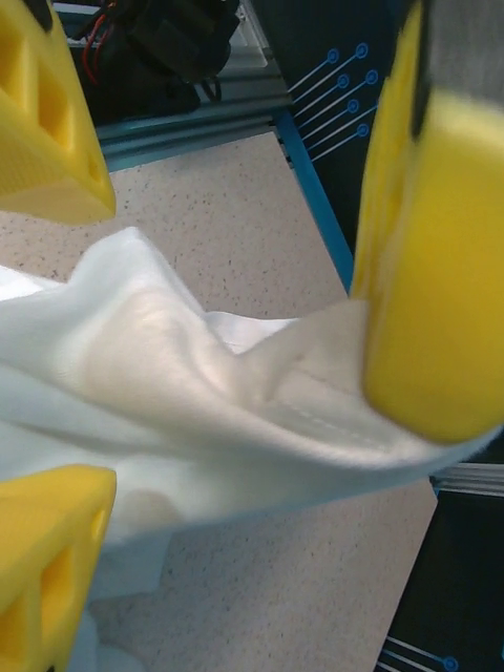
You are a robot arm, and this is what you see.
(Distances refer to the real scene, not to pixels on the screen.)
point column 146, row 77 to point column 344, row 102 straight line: 34.4 centimetres.
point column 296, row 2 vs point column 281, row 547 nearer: Point column 281, row 547.
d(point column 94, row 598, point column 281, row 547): 22.2 centimetres.
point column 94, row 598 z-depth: 32.7 centimetres.
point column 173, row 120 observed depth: 46.6 centimetres.
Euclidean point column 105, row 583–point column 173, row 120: 47.0 centimetres.
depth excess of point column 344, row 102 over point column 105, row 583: 26.7 centimetres.
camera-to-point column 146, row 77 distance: 37.3 centimetres.
